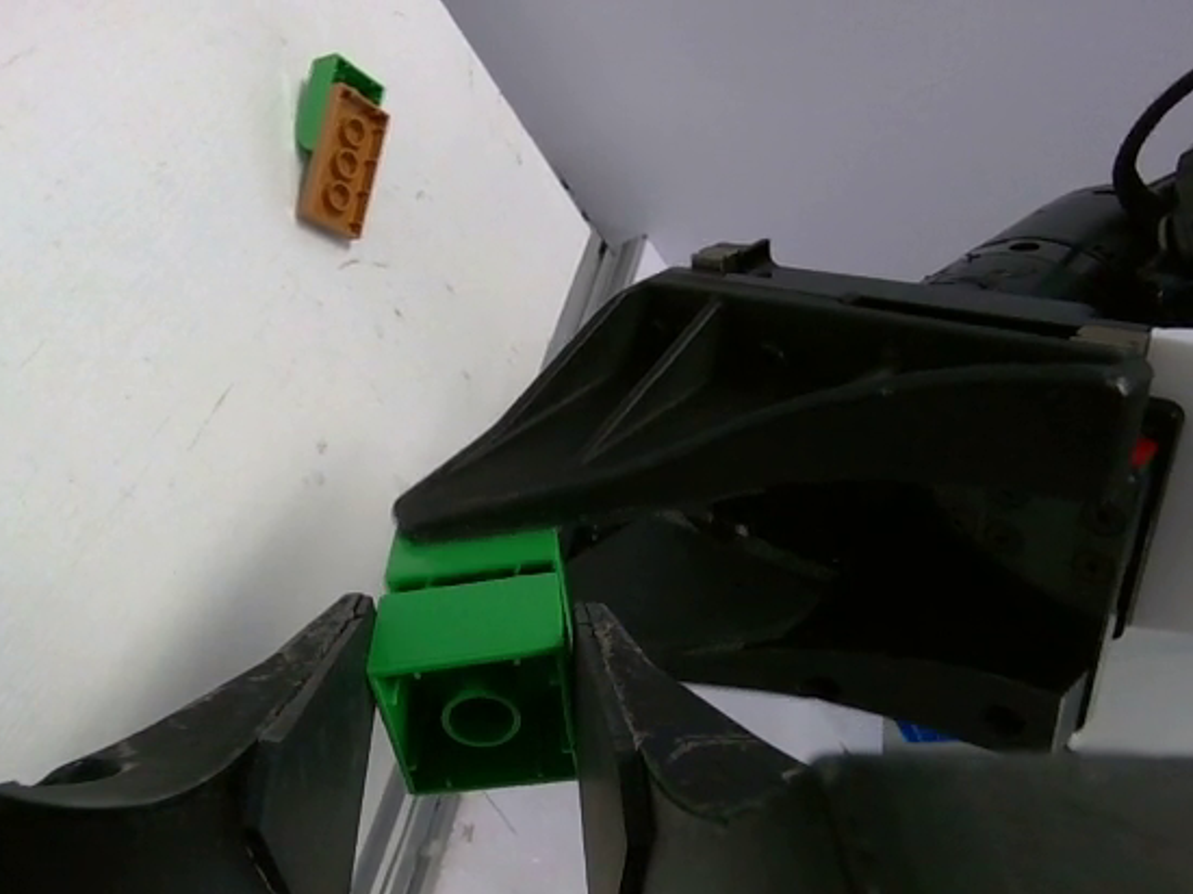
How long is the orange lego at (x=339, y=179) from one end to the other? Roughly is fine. 68 mm
